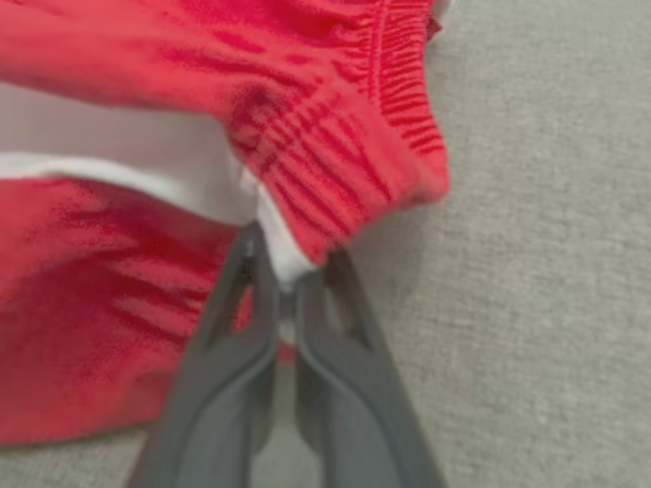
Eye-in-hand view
What's the range from the camera to the spot at pixel [156, 88]? Give it in centimetres. Round it. Digits only.
Answer:
11
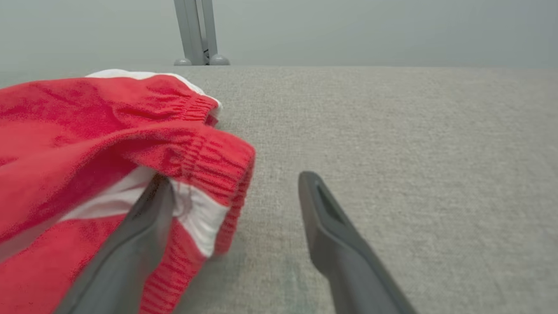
What's the range from the camera to the spot at pixel [431, 42]? Give it in centimetres. Round it. Digits only.
Answer:
56
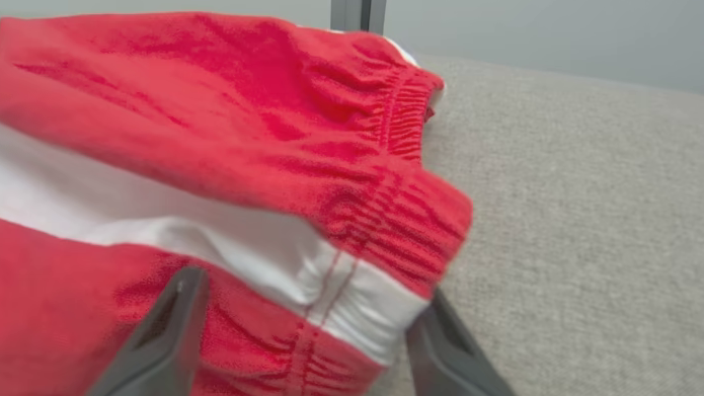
What's the range from the camera to the spot at pixel [497, 128]? Give it in centimetres. Round it. Digits only.
Answer:
24
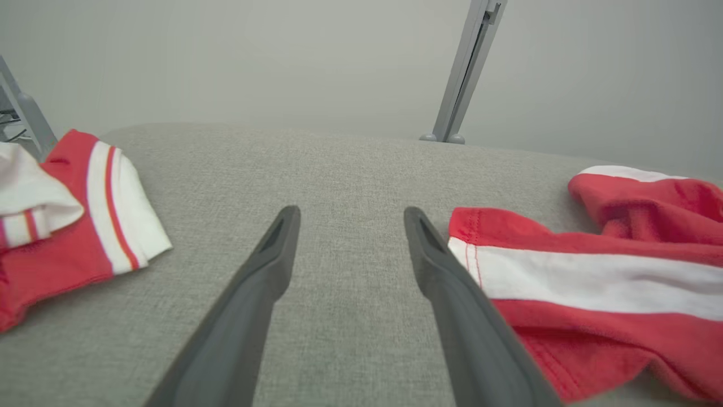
What's the range from the camera to the spot at pixel [71, 326]? Give it in centimetres. Round it. Digits only.
Answer:
13
